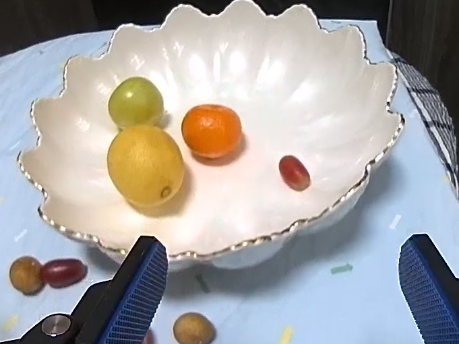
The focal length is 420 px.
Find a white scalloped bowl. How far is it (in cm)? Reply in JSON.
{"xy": [304, 88], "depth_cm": 36.9}
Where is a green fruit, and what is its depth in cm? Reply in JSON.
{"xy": [135, 103], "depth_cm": 32.7}
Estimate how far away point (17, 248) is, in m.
0.270
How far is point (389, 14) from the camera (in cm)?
52.7
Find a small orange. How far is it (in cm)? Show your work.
Position in the image: (210, 127)
Edge pixels: (182, 134), (241, 128)
Apparent size = sqrt((241 - 182)^2 + (134 - 128)^2) = 59 px
Physical size: about 4.5 cm
Distance from the camera = focal length * physical size / apparent size = 420 * 4.5 / 59 = 32.0 cm
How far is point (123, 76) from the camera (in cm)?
36.9
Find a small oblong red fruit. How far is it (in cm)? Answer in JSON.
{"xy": [57, 273], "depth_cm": 24.3}
